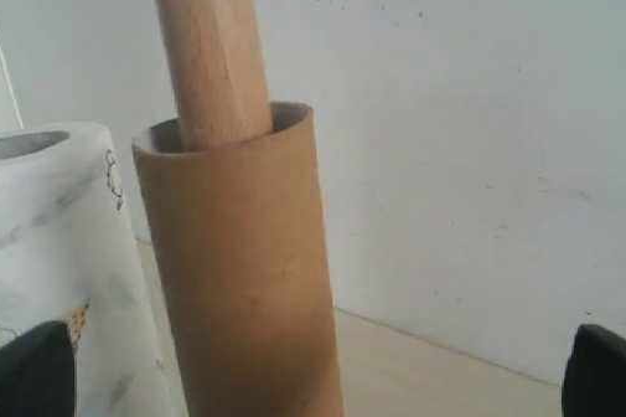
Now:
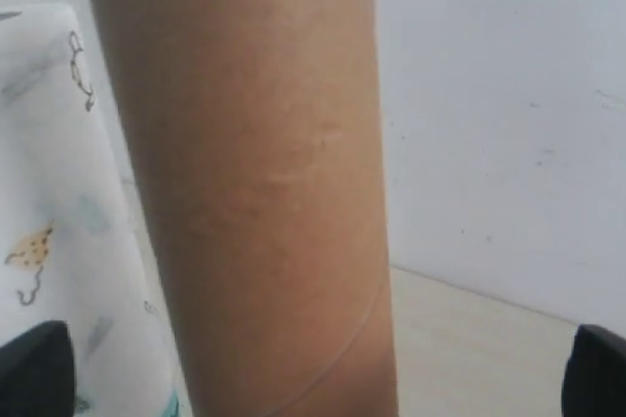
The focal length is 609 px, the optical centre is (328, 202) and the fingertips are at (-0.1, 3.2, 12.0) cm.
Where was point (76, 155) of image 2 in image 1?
[108, 245]
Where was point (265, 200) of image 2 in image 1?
[246, 307]
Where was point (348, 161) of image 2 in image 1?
[302, 280]
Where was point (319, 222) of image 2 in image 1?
[283, 320]
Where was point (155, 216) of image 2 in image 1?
[175, 315]
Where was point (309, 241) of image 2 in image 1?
[277, 332]
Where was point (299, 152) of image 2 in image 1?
[267, 277]
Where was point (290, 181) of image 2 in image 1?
[262, 295]
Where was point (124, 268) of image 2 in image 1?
[142, 333]
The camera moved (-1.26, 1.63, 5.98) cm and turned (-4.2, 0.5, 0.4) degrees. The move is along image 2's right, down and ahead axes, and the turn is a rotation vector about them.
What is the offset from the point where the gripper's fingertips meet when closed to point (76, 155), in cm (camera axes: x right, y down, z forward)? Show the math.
In image 1: (108, 245)
Lens distortion: small
Without the rotation = (108, 245) rotated by (4.2, -0.5, -0.4) degrees = (103, 202)
Shift in y = 202 - 155 = 47 px
Pixels from centre = 202 - 202 = 0 px
Depth = (focal length * move down - pixels from centre * move ahead) / shift = (609 * 1.63 - 0 * 5.98) / 47 = (992.67 - 0) / 47 = 992.67 / 47 = 21.1 cm
Right of the camera = (x - centre x) * depth / focal length = (76 - 328) * 21.1 / 609 = -8.7 cm
Down from the camera = (y - centre y) * depth / focal length = (155 - 202) * 21.1 / 609 = -1.6 cm
Offset = (right, down, depth) - fingertips = (-8.7, -1.6, 21.1) - (-0.1, 3.2, 12.0) = (-8.6, -4.8, 9.1) cm
Between the fingers? no
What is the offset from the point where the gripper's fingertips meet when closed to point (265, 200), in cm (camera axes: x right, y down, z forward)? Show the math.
In image 1: (246, 307)
Lens distortion: small
Without the rotation = (246, 307) rotated by (4.2, -0.5, -0.4) degrees = (242, 262)
Shift in y = 262 - 200 = 62 px
Pixels from centre = 262 - 202 = 60 px
Depth = (focal length * move down - pixels from centre * move ahead) / shift = (609 * 1.63 - 60 * 5.98) / 62 = (992.67 - 358.8) / 62 = 633.87 / 62 = 10.2 cm
Right of the camera = (x - centre x) * depth / focal length = (265 - 328) * 10.2 / 609 = -1.1 cm
Down from the camera = (y - centre y) * depth / focal length = (200 - 202) * 10.2 / 609 = 0.0 cm
Offset = (right, down, depth) - fingertips = (-1.1, 0.0, 10.2) - (-0.1, 3.2, 12.0) = (-1.0, -3.2, -1.8) cm
Between the fingers? no
